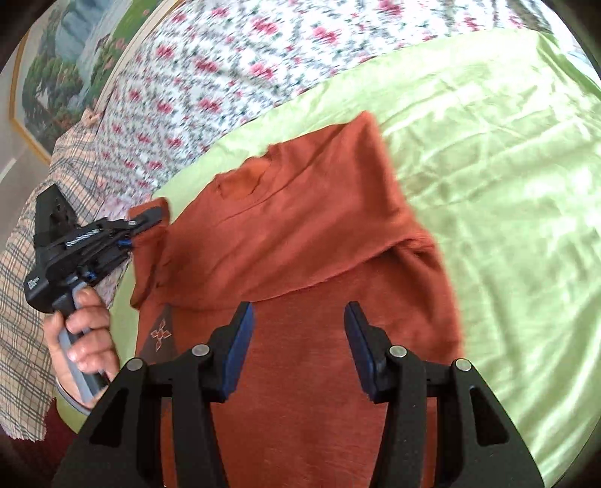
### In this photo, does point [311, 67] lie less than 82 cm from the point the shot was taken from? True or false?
True.

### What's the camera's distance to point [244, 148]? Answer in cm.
42.5 cm.

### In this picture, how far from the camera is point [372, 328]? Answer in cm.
8.8 cm.

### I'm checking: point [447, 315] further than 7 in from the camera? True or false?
False.

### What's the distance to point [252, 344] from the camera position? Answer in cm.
20.5 cm.

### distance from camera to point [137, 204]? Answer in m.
0.654 m.

